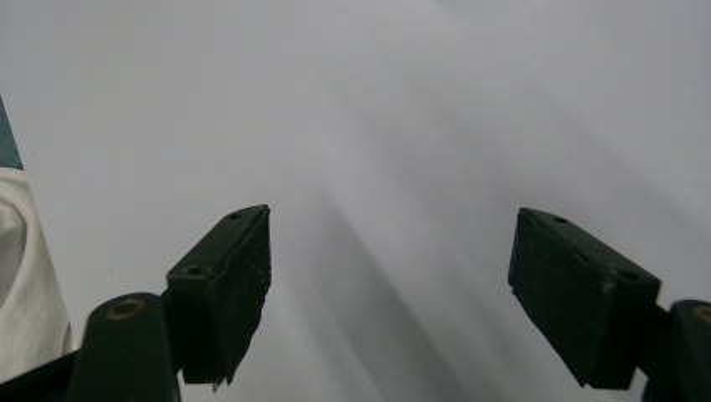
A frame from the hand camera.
The estimated depth of the spot at pixel 242,203 from the camera is 0.150 m.
Measured from the camera, the spot at pixel 91,69 is 0.193 m away.
Measured from the camera, the spot at pixel 644,210 is 0.124 m away.
